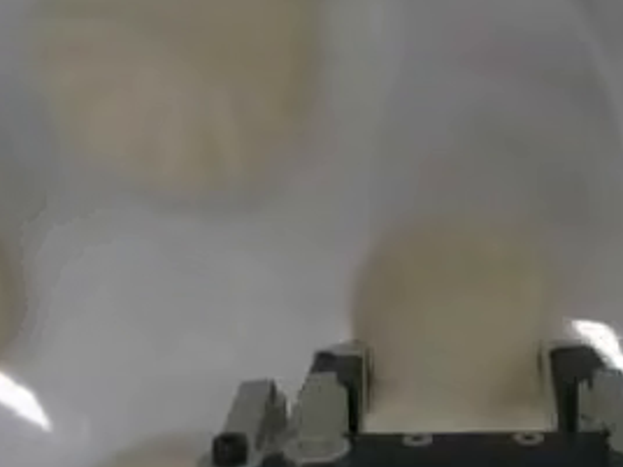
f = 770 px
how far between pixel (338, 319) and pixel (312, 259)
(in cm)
I'd say 2.2 cm.
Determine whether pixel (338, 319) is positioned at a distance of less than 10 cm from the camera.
no
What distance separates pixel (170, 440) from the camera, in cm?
The depth is 25.7 cm.
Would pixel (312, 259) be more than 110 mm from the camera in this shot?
yes
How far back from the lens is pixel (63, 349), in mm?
Its depth is about 251 mm.
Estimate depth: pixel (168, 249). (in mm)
Looks like 250 mm.
